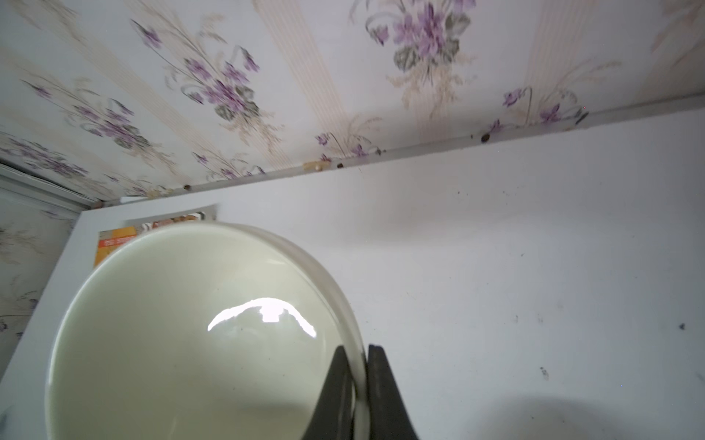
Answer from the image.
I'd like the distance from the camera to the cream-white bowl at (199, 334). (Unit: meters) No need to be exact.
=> It's 0.12 meters away.
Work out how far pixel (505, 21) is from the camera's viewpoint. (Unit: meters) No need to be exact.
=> About 0.21 meters from the camera.
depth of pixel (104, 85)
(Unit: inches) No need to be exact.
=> I'd say 12 inches.
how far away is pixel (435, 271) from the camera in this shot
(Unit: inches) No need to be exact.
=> Depth: 10 inches.
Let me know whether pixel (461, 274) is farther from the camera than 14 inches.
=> No.
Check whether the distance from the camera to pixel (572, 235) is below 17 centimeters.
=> No.
